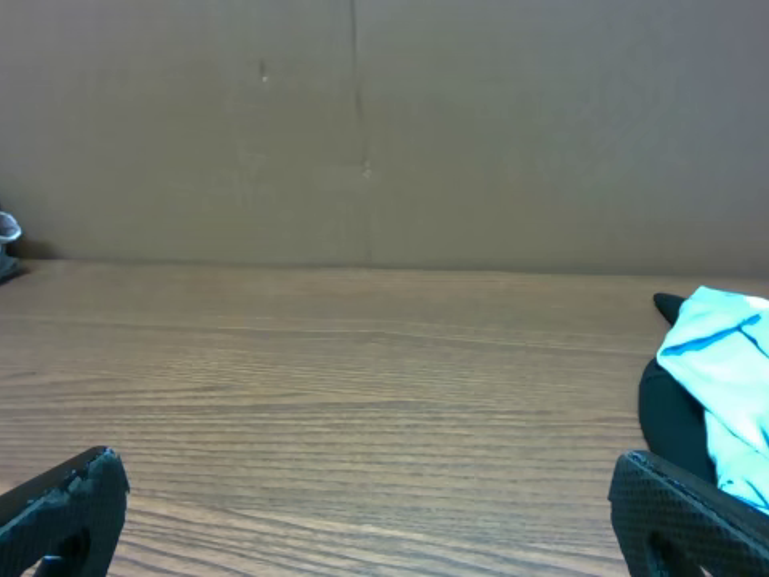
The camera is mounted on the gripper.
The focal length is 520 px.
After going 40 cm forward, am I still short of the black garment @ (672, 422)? nope
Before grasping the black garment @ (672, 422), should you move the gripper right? yep
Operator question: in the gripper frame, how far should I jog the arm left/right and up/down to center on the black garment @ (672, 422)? right by 21.0 cm, then down by 16.3 cm
